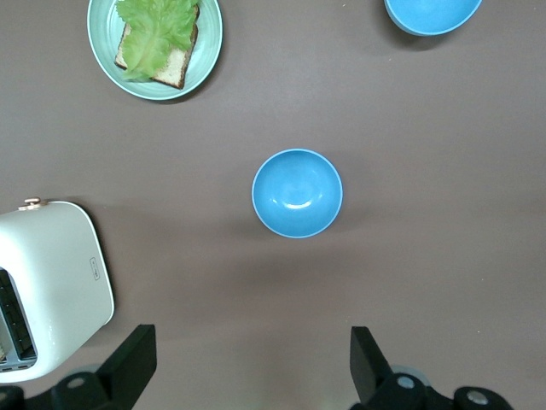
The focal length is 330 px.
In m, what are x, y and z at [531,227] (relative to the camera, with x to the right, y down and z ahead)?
(0.424, 0.031, 0.542)

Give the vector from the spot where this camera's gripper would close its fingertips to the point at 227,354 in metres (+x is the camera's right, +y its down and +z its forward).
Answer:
(-0.079, 0.206, 0.445)

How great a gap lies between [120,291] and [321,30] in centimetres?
55.3

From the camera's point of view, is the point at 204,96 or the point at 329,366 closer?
the point at 204,96

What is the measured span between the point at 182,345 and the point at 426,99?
0.596 m

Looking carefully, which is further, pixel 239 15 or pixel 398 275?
pixel 398 275

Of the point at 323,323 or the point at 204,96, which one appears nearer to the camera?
the point at 204,96

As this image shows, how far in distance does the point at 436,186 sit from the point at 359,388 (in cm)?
47.5

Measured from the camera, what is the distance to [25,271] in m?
0.407

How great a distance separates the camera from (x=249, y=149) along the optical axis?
21.06 inches

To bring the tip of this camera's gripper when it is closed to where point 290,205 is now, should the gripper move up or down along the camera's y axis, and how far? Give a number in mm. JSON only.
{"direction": "up", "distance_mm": 68}

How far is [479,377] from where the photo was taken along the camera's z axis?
599 millimetres

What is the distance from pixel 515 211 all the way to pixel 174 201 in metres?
0.565

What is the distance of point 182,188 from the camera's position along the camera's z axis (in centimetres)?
55.1

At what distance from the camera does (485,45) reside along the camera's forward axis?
492mm

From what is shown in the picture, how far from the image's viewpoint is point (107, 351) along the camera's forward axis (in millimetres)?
618

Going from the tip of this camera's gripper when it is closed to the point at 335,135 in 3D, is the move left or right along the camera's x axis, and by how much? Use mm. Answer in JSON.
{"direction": "right", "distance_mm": 106}

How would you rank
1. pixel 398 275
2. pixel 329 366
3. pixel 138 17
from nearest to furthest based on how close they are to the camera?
pixel 138 17, pixel 398 275, pixel 329 366

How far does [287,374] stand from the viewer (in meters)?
0.612

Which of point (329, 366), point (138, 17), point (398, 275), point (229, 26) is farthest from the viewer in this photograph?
point (329, 366)

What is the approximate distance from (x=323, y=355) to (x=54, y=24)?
70.8 centimetres

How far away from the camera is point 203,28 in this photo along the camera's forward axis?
496mm

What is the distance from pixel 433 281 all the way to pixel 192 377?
18.72 inches

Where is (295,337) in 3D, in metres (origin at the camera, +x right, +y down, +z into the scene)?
(0.036, 0.233, 0.597)

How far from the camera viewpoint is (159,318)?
1.968 feet

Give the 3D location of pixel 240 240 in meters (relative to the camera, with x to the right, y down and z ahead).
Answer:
(-0.061, 0.054, 0.565)

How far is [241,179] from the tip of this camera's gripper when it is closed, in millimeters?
399
